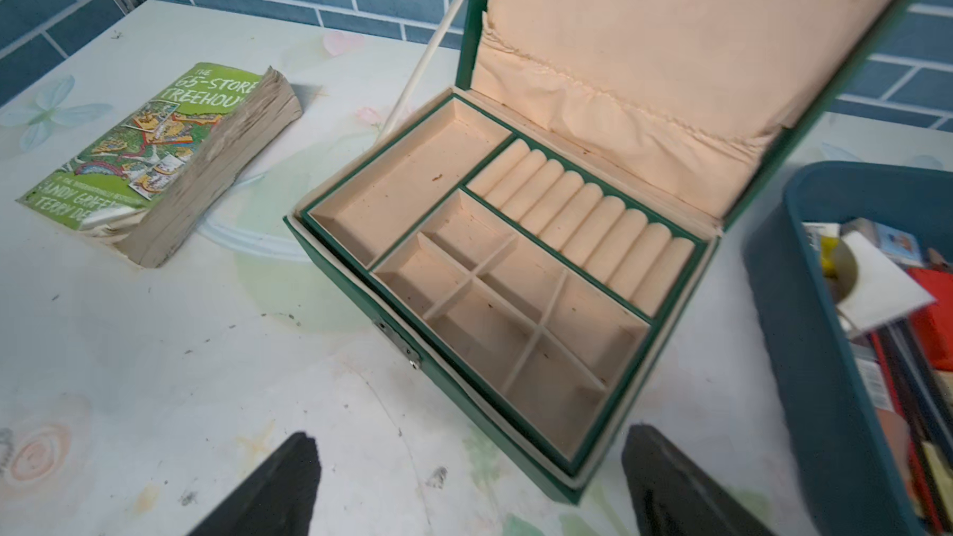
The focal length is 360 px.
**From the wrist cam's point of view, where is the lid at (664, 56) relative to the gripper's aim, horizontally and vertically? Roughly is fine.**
I'd say 13 cm right and 8 cm up.

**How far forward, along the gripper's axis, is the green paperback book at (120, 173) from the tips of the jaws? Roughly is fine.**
About 23 cm.

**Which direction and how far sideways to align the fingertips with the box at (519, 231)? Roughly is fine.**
4 cm right or so.

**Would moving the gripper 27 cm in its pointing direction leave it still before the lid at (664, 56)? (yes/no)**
no

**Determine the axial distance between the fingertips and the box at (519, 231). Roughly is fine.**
Something like 15 cm.

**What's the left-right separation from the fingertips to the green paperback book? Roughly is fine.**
Roughly 29 cm left for the green paperback book.

